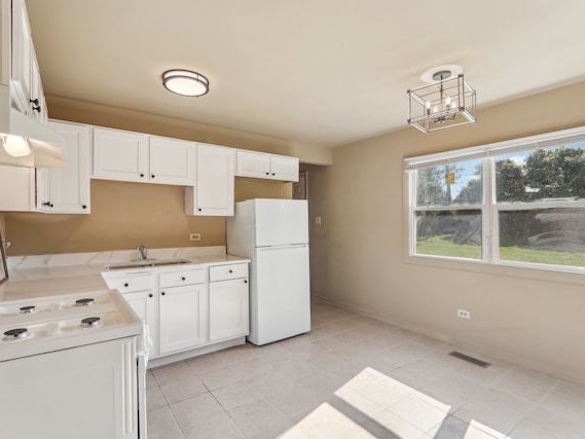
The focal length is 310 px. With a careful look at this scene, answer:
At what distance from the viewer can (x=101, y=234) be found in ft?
9.91

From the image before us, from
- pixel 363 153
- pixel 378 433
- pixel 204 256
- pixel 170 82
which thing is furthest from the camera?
pixel 363 153

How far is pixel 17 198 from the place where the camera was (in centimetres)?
170

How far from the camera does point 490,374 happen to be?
2722 millimetres

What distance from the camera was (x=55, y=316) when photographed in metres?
1.38

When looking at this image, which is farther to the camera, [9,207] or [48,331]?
[9,207]

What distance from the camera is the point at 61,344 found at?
1122mm

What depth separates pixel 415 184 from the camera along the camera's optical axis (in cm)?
386

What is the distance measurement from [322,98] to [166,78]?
136 cm

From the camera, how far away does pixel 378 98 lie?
291cm

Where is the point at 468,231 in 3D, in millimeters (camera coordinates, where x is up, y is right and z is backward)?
(-131, 1868, -3375)

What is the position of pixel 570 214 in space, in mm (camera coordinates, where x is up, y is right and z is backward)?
(44, 2355, -2715)

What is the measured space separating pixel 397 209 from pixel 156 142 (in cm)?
287

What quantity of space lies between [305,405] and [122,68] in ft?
9.23

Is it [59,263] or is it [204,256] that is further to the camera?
[204,256]

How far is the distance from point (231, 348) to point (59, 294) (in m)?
1.91

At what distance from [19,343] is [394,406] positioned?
7.37 ft

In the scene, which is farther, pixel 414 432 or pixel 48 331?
pixel 414 432

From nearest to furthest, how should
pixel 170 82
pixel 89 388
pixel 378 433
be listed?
pixel 89 388 < pixel 378 433 < pixel 170 82

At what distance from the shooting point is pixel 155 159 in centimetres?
299

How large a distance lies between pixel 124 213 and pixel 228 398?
6.71 feet

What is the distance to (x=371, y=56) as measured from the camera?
2175mm

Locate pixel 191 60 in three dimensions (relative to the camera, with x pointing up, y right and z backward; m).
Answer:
(1.13, -0.71, -2.19)
